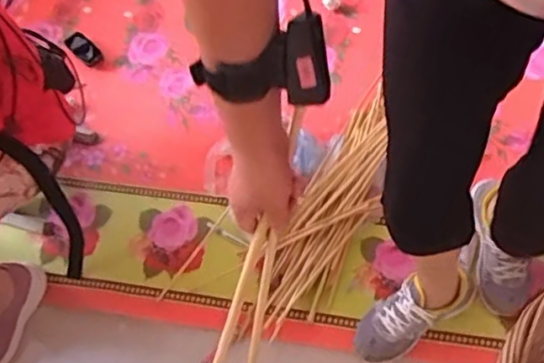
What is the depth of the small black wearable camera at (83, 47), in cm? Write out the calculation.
Edges: (69, 35), (100, 65)
Actual span ~ 10.3 cm
Span in the image = sqrt((100 - 69)**2 + (65 - 35)**2) = 43 px
Focal length ~ 620 px
Depth = focal length * actual span / span in the image = 620 * 10.3 / 43 = 148.5 cm
